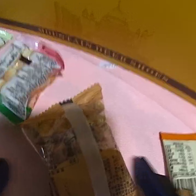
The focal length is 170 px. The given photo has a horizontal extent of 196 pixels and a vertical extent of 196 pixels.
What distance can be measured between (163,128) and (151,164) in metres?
0.03

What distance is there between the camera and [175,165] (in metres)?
0.11

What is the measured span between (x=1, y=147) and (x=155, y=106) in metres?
0.13

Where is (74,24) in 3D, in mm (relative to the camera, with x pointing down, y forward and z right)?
(-68, 144, -20)

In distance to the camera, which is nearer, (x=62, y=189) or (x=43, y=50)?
(x=62, y=189)

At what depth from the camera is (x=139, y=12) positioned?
110mm

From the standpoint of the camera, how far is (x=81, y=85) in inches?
5.80

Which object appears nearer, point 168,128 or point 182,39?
point 182,39

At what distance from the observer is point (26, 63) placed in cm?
12.8

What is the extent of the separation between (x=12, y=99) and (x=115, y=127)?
82 millimetres

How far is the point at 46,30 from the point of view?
164mm

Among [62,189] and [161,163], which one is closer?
[62,189]

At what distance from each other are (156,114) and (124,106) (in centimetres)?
3.0

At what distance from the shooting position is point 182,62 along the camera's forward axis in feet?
0.41

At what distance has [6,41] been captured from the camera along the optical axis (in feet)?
0.55

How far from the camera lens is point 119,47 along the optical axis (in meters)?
0.14

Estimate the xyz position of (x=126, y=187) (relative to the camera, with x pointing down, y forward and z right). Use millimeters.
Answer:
(56, 96, 20)
